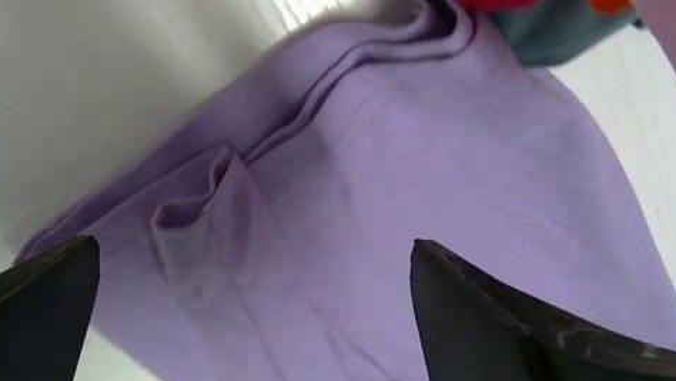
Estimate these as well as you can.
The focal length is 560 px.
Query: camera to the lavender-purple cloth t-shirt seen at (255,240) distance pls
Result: The camera depth at the lavender-purple cloth t-shirt seen at (255,240) is 0.211m.
